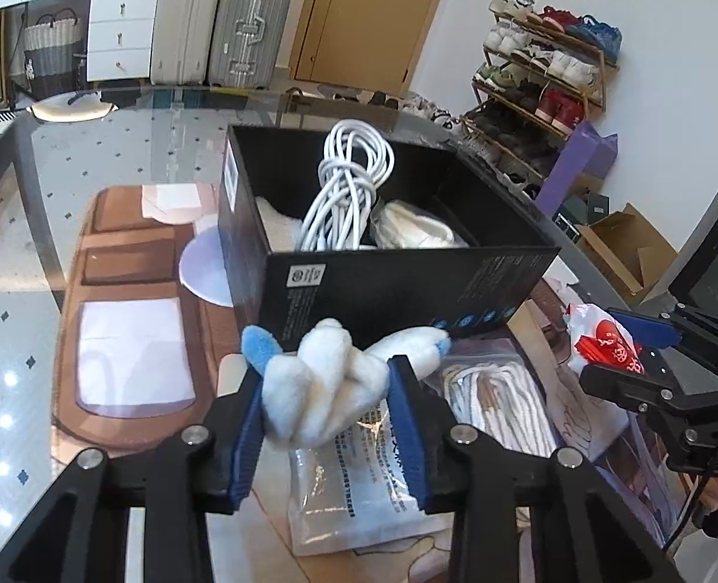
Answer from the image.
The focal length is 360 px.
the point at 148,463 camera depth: 0.068 m
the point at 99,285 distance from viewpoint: 0.164 m
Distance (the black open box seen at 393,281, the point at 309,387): 0.059 m
